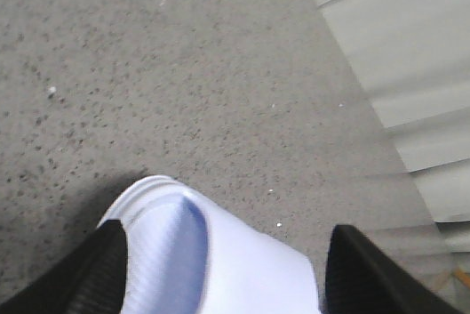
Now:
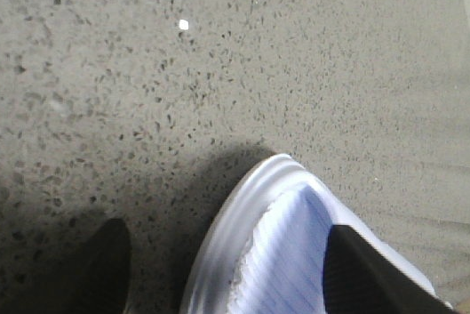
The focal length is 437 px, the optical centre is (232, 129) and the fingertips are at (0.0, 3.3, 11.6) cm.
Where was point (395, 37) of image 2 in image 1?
[265, 73]
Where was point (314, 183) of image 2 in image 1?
[189, 193]
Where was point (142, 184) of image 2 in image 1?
[34, 215]
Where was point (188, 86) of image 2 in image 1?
[65, 135]
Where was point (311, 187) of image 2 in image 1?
[185, 195]
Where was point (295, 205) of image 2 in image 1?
[174, 212]
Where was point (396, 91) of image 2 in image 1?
[276, 115]
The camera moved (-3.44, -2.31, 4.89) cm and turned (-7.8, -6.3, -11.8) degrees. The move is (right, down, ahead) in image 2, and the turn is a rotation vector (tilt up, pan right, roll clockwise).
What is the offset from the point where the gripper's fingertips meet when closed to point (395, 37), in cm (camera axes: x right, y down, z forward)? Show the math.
Match in image 1: (265, 73)
Lens distortion: small
Corrected for the turn = (265, 73) rotated by (7.8, 6.3, 11.8) degrees = (333, 23)
Parallax in x = 333 - 395 = -62 px
Pixels from centre = 333 - 232 = 101 px
Depth = (focal length * move right - pixels from centre * move ahead) / parallax = (437 * (-3.44) - 101 * 4.89) / (-62) = (-1503.28 - 493.89) / (-62) = -1997.17 / (-62) = 32.2 cm
Right of the camera ~ 11.9 cm
Down from the camera ~ -6.6 cm
Offset = (right, down, depth) - fingertips = (11.9, -6.6, 32.2) - (0.0, 3.3, 11.6) = (11.9, -9.9, 20.6) cm
Between the fingers? no
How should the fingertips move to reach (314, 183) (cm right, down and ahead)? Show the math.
Match in image 1: (189, 193)
Lens distortion: small
Corrected for the turn = (189, 193) rotated by (7.8, 6.3, 11.8) degrees = (231, 128)
Parallax in x = 231 - 314 = -83 px
Pixels from centre = 231 - 232 = -1 px
Depth = (focal length * move right - pixels from centre * move ahead) / parallax = (437 * (-3.44) - (-1) * 4.89) / (-83) = (-1503.28 - (-4.89)) / (-83) = -1498.39 / (-83) = 18.1 cm
Right of the camera = (x - centre x) * depth / focal length = (314 - 232) * 18.1 / 437 = 3.4 cm
Down from the camera = (y - centre y) * depth / focal length = (183 - 129) * 18.1 / 437 = 2.2 cm
Offset = (right, down, depth) - fingertips = (3.4, 2.2, 18.1) - (0.0, 3.3, 11.6) = (3.4, -1.1, 6.5) cm
Between the fingers? no
